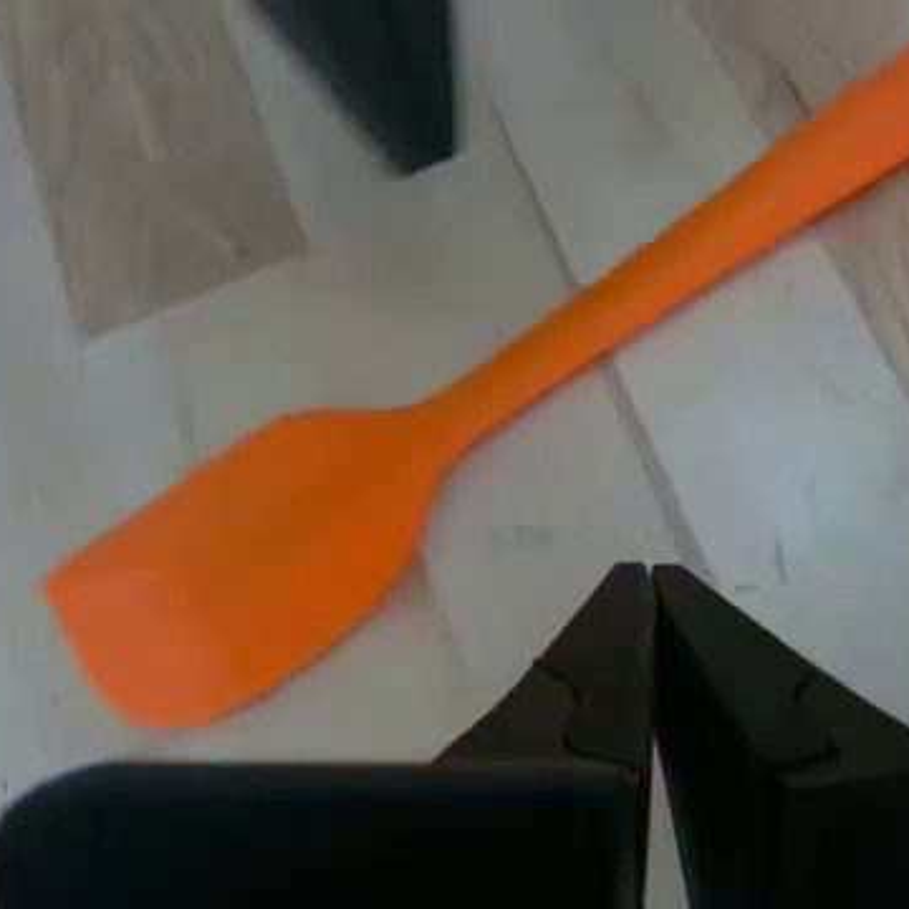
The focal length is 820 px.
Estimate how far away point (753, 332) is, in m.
0.145
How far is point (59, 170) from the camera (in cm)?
16.1
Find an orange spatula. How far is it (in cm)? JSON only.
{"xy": [246, 569], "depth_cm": 13.3}
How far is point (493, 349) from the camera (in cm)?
14.7
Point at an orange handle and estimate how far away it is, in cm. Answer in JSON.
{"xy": [895, 112], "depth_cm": 14.5}
